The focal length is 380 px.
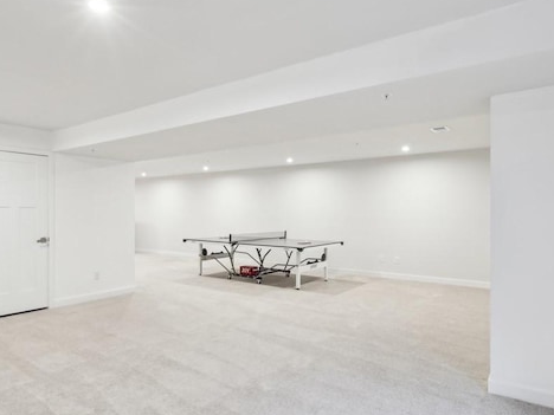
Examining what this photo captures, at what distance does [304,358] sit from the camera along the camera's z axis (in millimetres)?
3343

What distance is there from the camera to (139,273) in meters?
7.74

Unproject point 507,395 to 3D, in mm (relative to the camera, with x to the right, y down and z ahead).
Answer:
(1605, 1319, 2736)

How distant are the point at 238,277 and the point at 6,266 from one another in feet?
12.9

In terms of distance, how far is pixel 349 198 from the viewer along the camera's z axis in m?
8.11

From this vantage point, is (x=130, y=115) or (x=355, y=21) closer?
(x=355, y=21)

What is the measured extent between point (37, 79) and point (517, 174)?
3782mm

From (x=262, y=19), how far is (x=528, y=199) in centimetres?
214

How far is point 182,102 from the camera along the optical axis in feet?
12.0

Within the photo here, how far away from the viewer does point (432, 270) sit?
7.10 meters

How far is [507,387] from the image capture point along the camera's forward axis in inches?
108

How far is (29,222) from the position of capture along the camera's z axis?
479 centimetres

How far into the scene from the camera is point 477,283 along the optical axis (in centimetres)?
664

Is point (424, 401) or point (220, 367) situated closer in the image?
point (424, 401)

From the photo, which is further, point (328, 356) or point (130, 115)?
point (130, 115)

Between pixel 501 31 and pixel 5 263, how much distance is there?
544 cm

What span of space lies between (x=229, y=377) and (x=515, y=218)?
2391mm

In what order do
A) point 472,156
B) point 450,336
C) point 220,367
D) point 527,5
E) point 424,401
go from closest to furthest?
point 527,5 < point 424,401 < point 220,367 < point 450,336 < point 472,156

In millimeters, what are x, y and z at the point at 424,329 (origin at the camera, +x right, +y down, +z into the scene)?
(1603, 1337, 4244)

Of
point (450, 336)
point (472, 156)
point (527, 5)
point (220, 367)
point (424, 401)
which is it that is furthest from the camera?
point (472, 156)

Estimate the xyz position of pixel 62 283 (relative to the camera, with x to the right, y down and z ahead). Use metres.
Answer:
(-2.96, 1.04, 5.10)

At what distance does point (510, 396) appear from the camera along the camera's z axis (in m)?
2.73

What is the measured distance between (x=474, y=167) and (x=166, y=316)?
5574mm
